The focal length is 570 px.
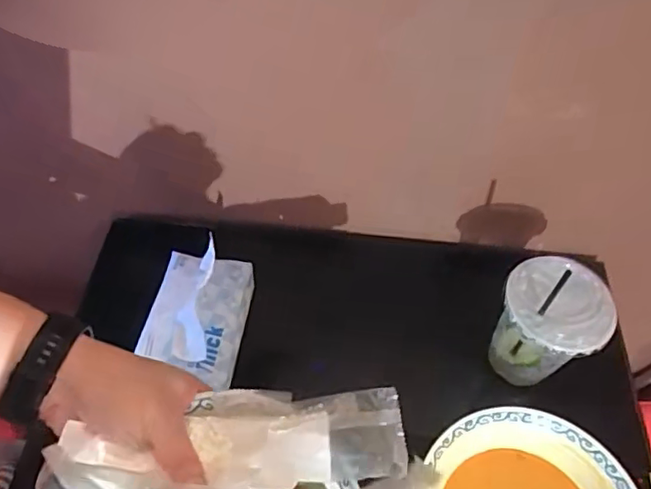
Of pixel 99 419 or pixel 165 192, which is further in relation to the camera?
pixel 165 192

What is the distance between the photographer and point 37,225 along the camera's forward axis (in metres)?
0.836

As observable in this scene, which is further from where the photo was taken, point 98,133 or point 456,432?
point 98,133

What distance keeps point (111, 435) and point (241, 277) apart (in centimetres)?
24.3

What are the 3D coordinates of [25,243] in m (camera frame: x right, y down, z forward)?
(-0.443, -0.002, 0.845)

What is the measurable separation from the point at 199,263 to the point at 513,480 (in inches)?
14.03

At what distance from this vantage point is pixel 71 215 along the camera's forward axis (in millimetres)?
826

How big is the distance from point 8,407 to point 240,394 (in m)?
0.150

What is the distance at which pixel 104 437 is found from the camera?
364 mm

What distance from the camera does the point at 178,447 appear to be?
363 mm

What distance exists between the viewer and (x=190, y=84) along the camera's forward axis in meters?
0.532

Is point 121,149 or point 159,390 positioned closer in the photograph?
point 159,390

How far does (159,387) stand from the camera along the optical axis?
1.239ft

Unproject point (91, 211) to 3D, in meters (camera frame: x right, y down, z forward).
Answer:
(-0.336, -0.048, 0.823)

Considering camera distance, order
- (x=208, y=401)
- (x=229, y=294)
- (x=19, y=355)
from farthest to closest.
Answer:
(x=229, y=294), (x=208, y=401), (x=19, y=355)

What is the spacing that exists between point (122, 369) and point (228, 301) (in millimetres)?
199

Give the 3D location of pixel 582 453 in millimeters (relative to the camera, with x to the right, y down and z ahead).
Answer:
(220, 179, 491)

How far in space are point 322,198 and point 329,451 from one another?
0.340m

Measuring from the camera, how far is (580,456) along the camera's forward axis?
492 mm

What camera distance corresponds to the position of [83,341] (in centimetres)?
38.2

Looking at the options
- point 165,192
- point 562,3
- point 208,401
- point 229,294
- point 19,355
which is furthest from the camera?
point 165,192

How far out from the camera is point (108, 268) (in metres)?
0.865

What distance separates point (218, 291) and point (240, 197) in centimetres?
13.8
